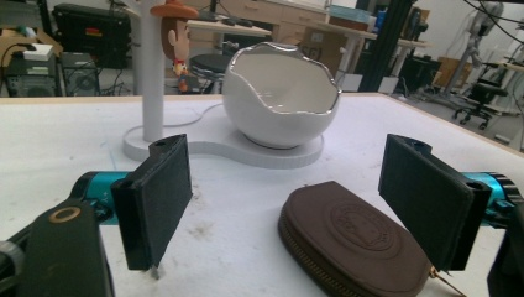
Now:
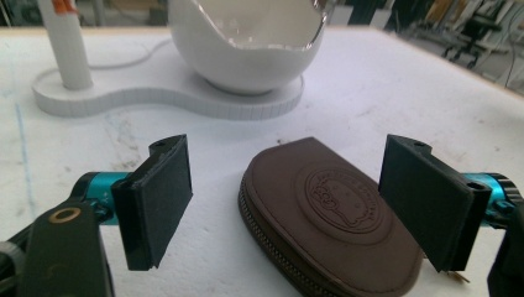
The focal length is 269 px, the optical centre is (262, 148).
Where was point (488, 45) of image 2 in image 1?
[498, 107]
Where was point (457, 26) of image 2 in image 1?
[464, 91]
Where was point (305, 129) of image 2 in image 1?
[327, 177]
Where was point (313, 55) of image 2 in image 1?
[331, 118]
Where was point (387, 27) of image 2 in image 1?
[395, 93]
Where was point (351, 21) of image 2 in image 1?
[361, 87]
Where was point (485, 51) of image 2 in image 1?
[495, 113]
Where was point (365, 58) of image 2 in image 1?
[375, 120]
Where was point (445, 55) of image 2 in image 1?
[455, 116]
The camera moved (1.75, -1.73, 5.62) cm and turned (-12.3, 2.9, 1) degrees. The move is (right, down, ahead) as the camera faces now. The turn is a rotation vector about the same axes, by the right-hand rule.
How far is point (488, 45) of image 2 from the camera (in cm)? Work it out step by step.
Same point in image 1: (498, 107)
Lens distortion: small
Corrected for the turn = (498, 107) rotated by (12.3, -2.9, -1) degrees = (486, 44)
Parallax in x = 486 - 488 = -2 px, too small to triangulate
Estimated depth ~ 317.3 cm
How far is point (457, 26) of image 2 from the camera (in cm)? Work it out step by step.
Same point in image 1: (464, 91)
Lens distortion: small
Corrected for the turn = (464, 91) rotated by (12.3, -2.9, -1) degrees = (455, 27)
Parallax in x = 455 - 457 = -2 px, too small to triangulate
Estimated depth ~ 346.9 cm
